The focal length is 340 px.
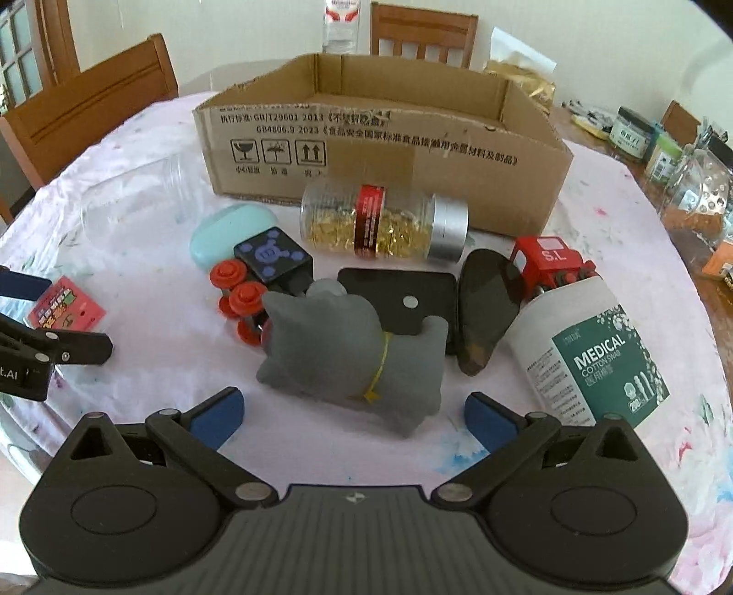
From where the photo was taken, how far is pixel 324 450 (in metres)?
0.136

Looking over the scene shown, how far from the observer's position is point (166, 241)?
8.40 inches

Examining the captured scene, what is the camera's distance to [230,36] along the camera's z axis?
3.286 ft

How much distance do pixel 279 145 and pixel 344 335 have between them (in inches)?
5.89

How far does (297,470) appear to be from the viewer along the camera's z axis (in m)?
0.131

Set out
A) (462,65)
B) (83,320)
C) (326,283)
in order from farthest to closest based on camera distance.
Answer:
(462,65) → (83,320) → (326,283)

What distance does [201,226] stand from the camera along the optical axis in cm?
19.2

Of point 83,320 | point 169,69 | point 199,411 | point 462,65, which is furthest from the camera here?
point 462,65

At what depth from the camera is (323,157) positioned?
7.91 inches

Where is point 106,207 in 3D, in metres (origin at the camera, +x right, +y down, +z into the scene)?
(-0.173, -0.075, 0.182)

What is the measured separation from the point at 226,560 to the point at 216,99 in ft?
0.880

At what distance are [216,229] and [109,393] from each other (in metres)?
0.114

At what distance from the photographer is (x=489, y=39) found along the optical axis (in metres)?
0.878

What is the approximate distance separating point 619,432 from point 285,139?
0.735 ft

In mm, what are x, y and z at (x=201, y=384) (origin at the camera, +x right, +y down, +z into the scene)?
(-75, 34, 152)

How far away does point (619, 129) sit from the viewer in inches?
14.29

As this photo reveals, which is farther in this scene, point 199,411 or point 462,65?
point 462,65

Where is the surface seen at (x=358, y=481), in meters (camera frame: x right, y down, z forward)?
(0.001, 0.069, 0.129)

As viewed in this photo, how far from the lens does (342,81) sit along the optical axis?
0.354 meters

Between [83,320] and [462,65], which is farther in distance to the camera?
[462,65]

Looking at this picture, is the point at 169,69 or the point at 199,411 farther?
the point at 169,69

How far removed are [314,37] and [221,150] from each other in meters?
1.246

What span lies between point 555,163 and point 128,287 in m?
0.279
